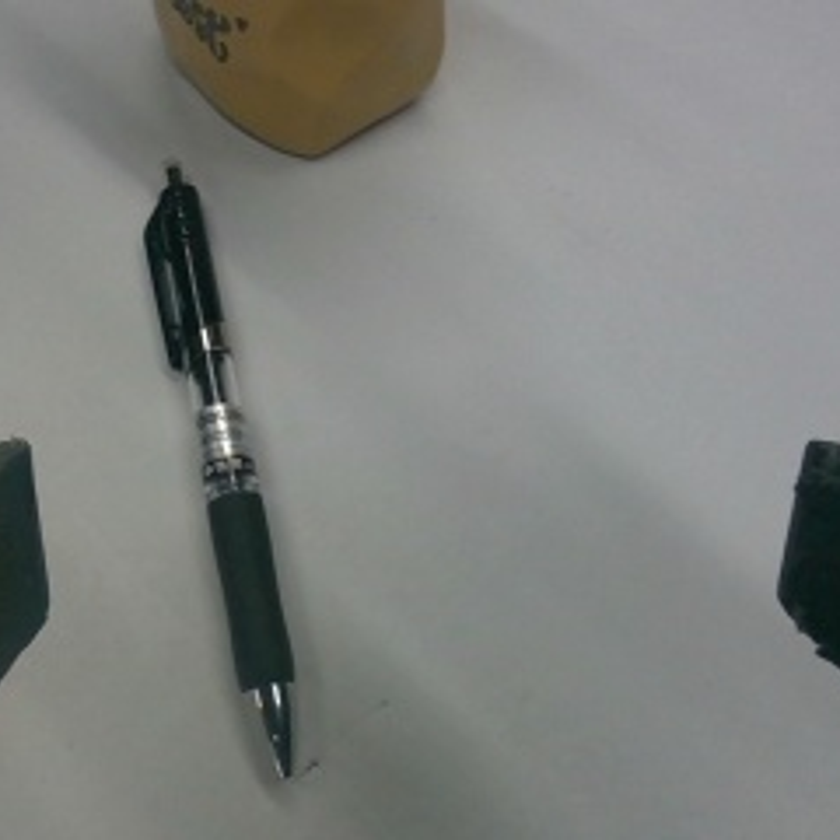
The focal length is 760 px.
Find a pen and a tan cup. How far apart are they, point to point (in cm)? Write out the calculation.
Pen: at (194, 323), depth ≈ 17.6 cm
Tan cup: at (306, 64), depth ≈ 18.2 cm
Gap in the image plane ≈ 6.8 cm
Depth gap = 18.2 − 17.6 = 0.6 cm
Total distance = √(gap in the image plane² + depth gap²) = √(6.8² + 0.6²) = 6.8 cm
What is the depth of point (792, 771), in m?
0.145
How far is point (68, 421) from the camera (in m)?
0.172
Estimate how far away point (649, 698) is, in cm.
15.0
